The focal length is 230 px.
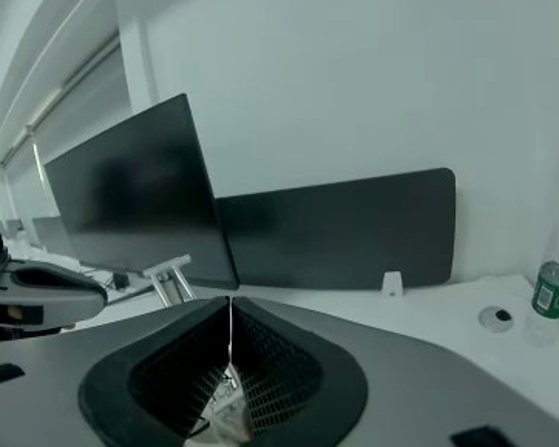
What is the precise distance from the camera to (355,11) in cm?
34.9

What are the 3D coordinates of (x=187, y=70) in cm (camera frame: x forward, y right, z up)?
(48.8, -22.9, 39.7)

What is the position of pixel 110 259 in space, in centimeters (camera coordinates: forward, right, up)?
(53.7, -45.0, -11.7)

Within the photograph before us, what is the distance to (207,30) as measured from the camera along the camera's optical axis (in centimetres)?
43.3

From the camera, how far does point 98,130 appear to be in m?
0.908

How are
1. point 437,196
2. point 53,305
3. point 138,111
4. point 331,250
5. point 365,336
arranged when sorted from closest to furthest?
point 365,336, point 53,305, point 437,196, point 331,250, point 138,111

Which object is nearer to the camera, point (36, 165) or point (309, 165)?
point (309, 165)

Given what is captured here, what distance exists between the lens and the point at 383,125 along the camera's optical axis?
0.426 metres

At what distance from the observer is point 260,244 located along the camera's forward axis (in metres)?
0.541

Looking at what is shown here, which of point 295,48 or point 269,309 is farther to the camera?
point 295,48

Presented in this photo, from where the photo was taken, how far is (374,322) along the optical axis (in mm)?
439

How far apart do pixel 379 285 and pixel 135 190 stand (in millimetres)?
543

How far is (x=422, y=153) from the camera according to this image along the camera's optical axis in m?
0.424

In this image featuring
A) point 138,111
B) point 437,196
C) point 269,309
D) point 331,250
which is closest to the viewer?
point 269,309

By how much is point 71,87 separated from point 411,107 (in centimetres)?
160.7

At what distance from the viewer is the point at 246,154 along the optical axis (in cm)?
53.1

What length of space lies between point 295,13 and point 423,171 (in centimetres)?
41.0

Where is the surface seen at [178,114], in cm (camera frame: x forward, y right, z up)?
(31.6, -15.7, 17.0)

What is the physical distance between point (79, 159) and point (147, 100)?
0.261 metres

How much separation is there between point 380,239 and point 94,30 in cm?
128.0

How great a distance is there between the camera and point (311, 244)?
50.5cm

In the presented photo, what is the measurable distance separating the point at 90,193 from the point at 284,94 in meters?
0.525

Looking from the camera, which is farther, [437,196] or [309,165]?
[309,165]
